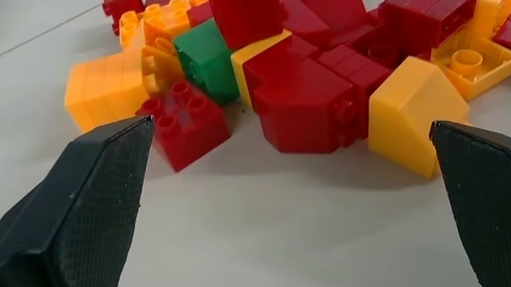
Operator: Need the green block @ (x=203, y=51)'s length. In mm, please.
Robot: about 42 mm
